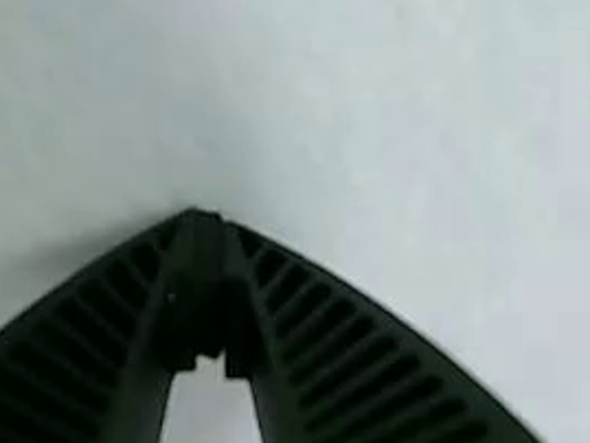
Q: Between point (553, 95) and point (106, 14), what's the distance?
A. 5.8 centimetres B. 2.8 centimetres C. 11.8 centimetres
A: A. 5.8 centimetres
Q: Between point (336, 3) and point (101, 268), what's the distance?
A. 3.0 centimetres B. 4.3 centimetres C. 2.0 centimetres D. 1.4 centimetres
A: B. 4.3 centimetres
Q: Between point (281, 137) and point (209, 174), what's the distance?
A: 1.0 centimetres
